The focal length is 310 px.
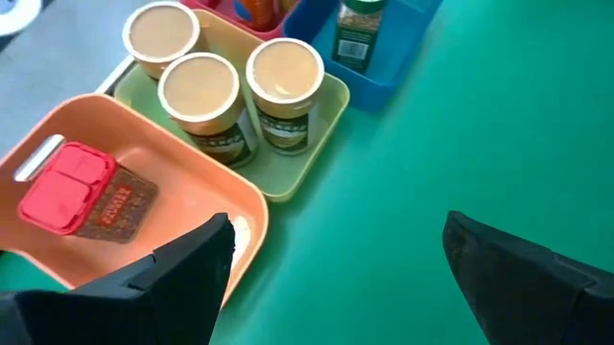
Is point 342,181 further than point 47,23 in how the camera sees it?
No

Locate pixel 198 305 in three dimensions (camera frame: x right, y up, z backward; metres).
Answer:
(-0.028, -0.033, -0.079)

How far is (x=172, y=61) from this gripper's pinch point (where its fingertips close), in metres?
0.199

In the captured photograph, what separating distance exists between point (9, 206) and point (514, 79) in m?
0.526

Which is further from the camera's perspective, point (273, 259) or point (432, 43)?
point (432, 43)

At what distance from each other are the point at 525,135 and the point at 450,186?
4.47 inches

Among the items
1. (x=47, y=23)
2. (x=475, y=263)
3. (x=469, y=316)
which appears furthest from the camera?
(x=47, y=23)

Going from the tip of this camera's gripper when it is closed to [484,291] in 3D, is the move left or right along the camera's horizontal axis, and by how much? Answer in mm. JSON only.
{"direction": "right", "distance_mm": 38}

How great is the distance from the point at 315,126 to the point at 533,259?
0.787 ft

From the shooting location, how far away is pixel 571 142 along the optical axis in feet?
1.149

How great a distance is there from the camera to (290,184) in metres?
0.320

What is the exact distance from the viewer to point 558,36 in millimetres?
394

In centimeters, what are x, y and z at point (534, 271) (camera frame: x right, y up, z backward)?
(4.9, -2.1, -6.7)

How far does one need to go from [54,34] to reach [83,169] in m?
0.263

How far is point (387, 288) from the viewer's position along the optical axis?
297mm

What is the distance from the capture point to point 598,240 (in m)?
0.317

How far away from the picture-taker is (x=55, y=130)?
0.258 m

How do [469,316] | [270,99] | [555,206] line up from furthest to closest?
1. [555,206]
2. [469,316]
3. [270,99]

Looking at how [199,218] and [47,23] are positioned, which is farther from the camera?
[47,23]

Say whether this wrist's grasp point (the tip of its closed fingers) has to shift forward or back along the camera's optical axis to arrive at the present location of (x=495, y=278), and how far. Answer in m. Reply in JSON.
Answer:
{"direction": "back", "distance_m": 0.030}

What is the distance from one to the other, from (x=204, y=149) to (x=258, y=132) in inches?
3.04

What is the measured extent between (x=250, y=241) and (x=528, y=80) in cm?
37.5

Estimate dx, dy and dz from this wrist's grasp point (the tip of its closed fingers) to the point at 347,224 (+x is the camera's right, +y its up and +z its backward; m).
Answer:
(0.028, -0.031, -0.205)

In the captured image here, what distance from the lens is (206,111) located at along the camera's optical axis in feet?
0.755

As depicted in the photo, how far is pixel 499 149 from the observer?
34.5cm

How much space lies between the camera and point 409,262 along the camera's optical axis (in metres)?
0.305

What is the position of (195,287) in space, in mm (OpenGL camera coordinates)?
(-28, -28, -76)
